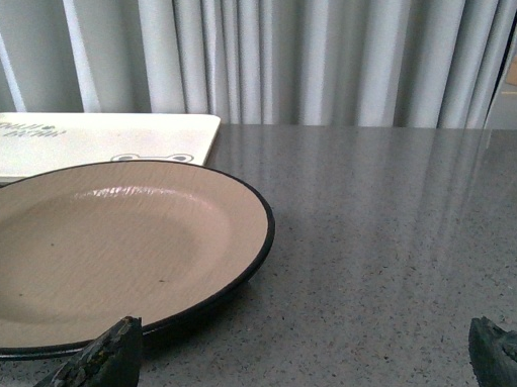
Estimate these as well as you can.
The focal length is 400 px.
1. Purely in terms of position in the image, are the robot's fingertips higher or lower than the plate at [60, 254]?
lower
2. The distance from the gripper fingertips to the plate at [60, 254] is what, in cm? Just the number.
24.4
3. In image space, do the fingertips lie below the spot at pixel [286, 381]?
no
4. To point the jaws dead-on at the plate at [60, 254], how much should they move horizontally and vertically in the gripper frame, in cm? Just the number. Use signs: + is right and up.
[-15.6, -8.4]
